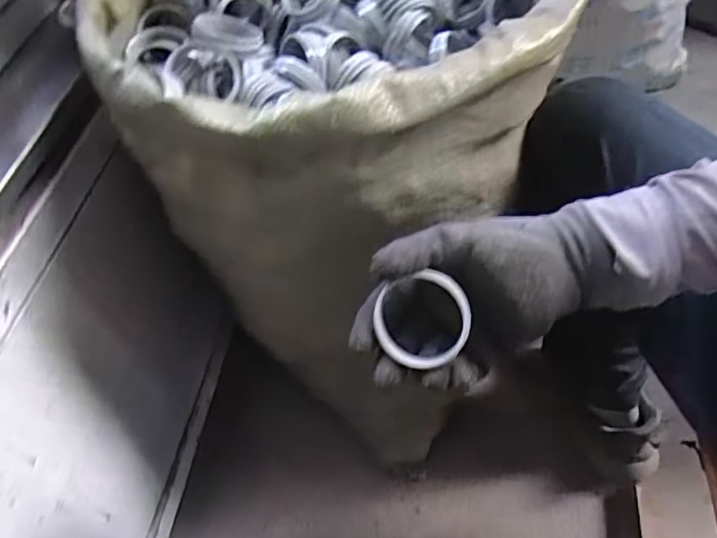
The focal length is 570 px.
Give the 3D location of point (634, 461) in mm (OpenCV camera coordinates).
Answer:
(354, 247, 727)

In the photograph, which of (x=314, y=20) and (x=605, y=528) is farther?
(x=605, y=528)

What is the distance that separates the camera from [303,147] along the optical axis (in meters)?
0.39

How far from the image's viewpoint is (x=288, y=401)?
856 millimetres

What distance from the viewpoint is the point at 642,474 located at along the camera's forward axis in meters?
0.72

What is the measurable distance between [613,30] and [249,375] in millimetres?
857

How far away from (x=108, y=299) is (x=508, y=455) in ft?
1.82

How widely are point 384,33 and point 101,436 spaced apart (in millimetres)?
460

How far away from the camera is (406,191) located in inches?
17.19

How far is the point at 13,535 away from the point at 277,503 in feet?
1.30

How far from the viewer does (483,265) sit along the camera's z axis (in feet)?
1.15

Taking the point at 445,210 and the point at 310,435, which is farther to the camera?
the point at 310,435

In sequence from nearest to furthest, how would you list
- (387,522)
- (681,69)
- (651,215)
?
(651,215), (387,522), (681,69)

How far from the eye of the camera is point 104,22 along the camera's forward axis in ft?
1.52

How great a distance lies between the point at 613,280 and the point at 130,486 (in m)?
0.52

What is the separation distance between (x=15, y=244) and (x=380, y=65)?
32.5 cm

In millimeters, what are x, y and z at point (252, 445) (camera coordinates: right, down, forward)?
(-151, 253, 835)

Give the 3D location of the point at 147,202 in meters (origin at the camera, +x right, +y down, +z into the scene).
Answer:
(-0.217, -0.069, 0.599)

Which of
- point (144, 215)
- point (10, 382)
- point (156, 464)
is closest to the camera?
point (10, 382)

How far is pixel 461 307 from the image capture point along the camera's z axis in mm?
354

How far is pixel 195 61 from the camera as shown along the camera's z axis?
1.612 feet

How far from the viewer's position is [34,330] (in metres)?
0.46
